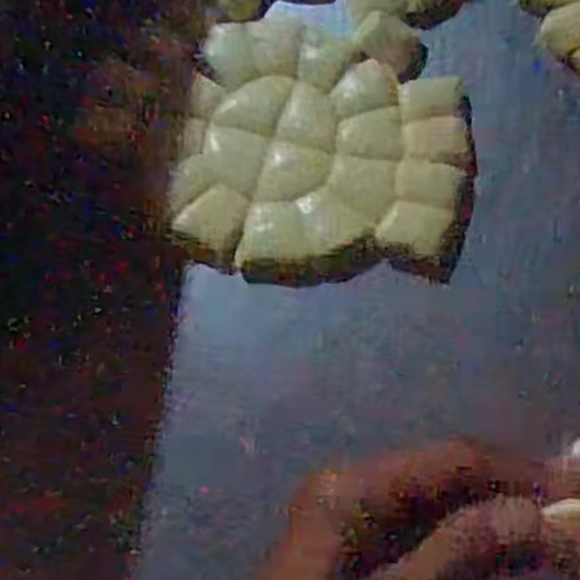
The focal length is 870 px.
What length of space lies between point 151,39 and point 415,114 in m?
0.17

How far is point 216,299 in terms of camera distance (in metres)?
0.52

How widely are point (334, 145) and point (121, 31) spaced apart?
0.15 metres

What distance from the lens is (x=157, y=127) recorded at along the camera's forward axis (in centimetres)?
52.7

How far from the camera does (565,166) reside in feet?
1.81

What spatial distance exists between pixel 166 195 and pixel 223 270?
2.21 inches

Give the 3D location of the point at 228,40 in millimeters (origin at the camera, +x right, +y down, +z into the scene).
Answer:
(-40, -162, 555)

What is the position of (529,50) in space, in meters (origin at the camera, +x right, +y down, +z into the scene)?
(0.160, -0.160, 0.560)

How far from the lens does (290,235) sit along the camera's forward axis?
0.52 m

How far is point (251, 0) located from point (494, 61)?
16.8 cm

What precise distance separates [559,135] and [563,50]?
58 millimetres

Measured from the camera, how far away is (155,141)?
1.720ft

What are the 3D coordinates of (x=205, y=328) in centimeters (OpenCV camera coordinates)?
(-4.9, 2.2, 51.7)

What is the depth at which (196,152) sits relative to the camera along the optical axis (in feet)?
1.76

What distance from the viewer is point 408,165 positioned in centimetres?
52.8

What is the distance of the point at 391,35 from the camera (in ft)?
1.80

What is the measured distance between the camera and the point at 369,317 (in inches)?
20.53
